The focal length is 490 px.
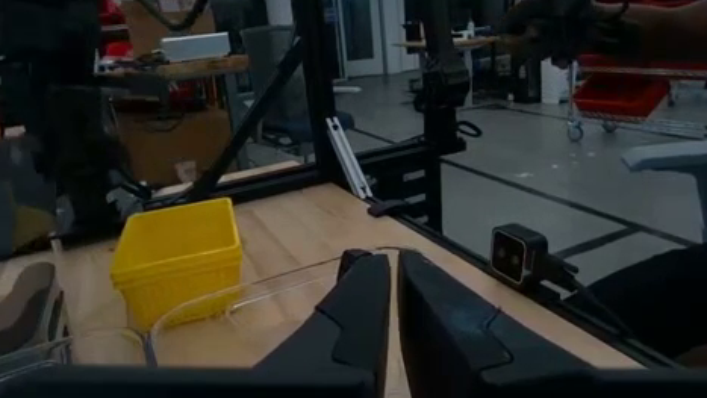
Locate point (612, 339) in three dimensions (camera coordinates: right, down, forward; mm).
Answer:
(216, 117, 407)

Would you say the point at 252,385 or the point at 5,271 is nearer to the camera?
the point at 252,385

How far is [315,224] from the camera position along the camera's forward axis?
0.676 m

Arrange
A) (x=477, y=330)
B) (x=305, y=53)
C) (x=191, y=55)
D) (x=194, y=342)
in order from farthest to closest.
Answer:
(x=191, y=55) > (x=305, y=53) > (x=194, y=342) > (x=477, y=330)

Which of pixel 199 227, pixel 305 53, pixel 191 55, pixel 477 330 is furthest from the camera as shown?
pixel 191 55

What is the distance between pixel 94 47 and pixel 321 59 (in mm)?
408

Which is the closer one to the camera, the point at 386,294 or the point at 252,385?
the point at 252,385

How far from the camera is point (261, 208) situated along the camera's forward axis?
76.3cm

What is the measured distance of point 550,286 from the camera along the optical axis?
0.477 metres

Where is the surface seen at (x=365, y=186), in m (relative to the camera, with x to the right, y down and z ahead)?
(0.019, -0.019, 0.764)

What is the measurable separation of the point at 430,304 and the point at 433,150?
0.784m

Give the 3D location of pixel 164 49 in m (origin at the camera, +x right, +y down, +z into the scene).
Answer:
(-0.905, -0.717, 2.328)

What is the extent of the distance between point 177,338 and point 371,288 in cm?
41.3

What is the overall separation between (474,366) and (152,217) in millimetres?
548

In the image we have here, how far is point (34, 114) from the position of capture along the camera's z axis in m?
0.422

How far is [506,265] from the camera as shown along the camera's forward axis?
1.611 feet

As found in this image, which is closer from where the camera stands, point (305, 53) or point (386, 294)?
point (386, 294)

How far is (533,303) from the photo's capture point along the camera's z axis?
463mm

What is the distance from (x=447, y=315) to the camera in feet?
0.247

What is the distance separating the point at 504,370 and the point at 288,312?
0.433 m

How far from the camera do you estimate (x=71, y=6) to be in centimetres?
40.7

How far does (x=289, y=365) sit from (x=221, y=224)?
0.531m

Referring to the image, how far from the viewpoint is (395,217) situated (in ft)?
2.244
